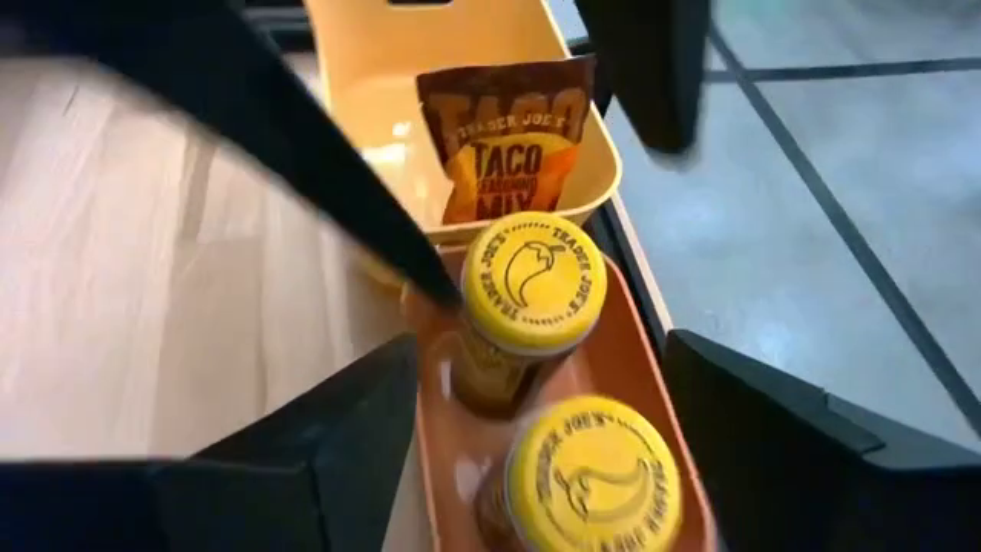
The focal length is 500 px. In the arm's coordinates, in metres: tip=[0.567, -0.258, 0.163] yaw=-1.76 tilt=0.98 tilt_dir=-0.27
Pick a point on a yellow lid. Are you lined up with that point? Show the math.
Yellow lid: at (593, 485)
Spot straight below the gripper: (475, 496)
Gap right in the picture ≈ 0.022 m
Gap up in the picture ≈ -0.017 m (measured parallel to the ground, though from here the point appears above the landing spot)
Picture right, in the arm's axes = (cos(yaw), sin(yaw)) = (cos(-1.76), sin(-1.76)) = (-0.188, -0.982)
Picture up, in the arm's axes = (-sin(yaw), cos(yaw)) = (0.982, -0.188)
Move = gap right × picture right + gap up × picture up = 0.022 × (-0.188, -0.982) + (-0.017) × (0.982, -0.188) = (-0.021, -0.018) m
Target = tip + move = (0.567, -0.258) + (-0.021, -0.018) = (0.546, -0.276) m
Distance to move = √((-0.021)² + (-0.018)²) = 0.028 m
Lined up (within 0.02 m)? 0.028 ≥ 0.02, so no
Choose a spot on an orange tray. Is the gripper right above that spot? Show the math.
Orange tray: at (465, 442)
Spot straight below the gripper: (475, 496)
Gap right in the picture ≈ -0.005 m
Gap up in the picture ≈ 0.023 m
Picture right, in the arm's axes = (cos(yaw), sin(yaw)) = (cos(-1.76), sin(-1.76)) = (-0.188, -0.982)
Picture up, in the arm's axes = (-sin(yaw), cos(yaw)) = (0.982, -0.188)
Move = gap right × picture right + gap up × picture up = -0.005 × (-0.188, -0.982) + 0.023 × (0.982, -0.188) = (0.024, 0.001) m
Target = tip + move = (0.567, -0.258) + (0.024, 0.001) = (0.591, -0.257) m
Distance to move = √(0.024² + 0.001²) = 0.024 m
Lined up (within 0.02 m)? 0.024 ≥ 0.02, so no
